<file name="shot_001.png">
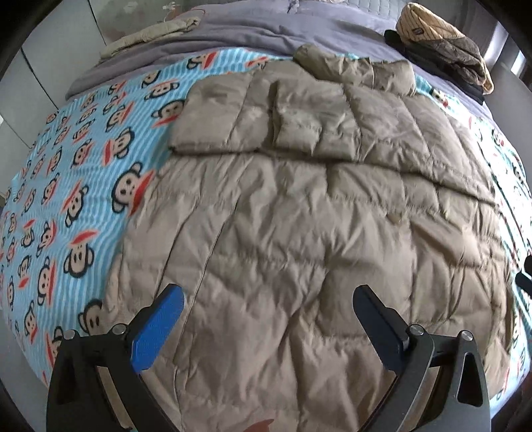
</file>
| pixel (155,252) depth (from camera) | 170 millimeters |
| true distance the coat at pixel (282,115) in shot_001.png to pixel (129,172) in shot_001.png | 225 millimeters |
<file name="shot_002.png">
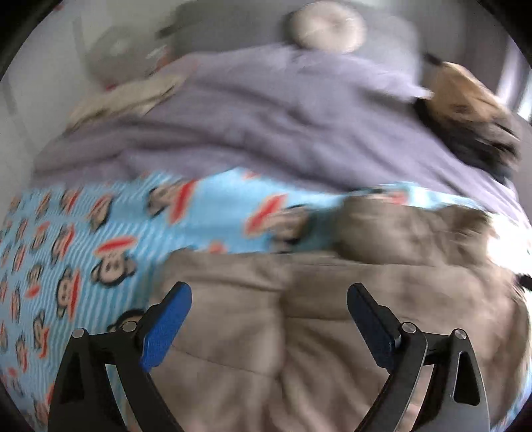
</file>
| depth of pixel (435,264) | 147 millimeters |
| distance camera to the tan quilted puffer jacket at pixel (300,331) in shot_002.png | 141 millimeters |
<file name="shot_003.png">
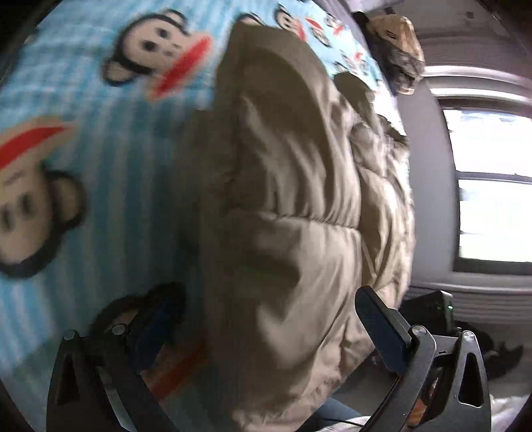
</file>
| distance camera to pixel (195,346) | 110 millimeters |
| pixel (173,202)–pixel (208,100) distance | 74 millimeters |
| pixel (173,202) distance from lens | 104 millimeters |
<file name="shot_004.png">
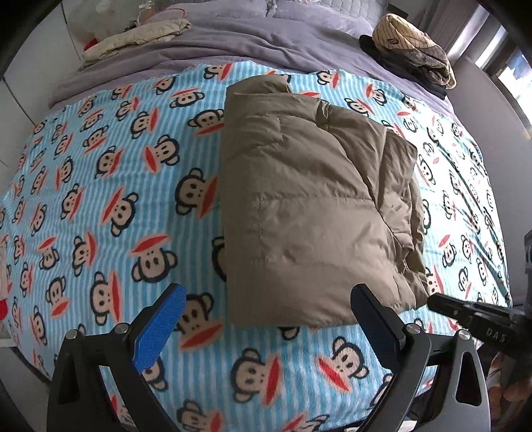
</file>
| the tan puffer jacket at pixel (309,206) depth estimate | 203 millimeters |
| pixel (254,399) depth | 197 millimeters |
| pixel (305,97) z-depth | 248 millimeters |
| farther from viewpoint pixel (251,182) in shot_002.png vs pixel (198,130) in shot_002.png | Pixel (198,130) in shot_002.png |
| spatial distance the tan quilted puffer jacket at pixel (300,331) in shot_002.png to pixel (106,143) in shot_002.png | 535 millimeters |
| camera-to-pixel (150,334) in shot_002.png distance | 63 millimeters |
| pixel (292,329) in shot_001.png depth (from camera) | 145 millimeters |
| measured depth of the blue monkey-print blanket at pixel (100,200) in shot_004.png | 281 millimeters |
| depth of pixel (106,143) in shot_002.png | 345 millimeters |
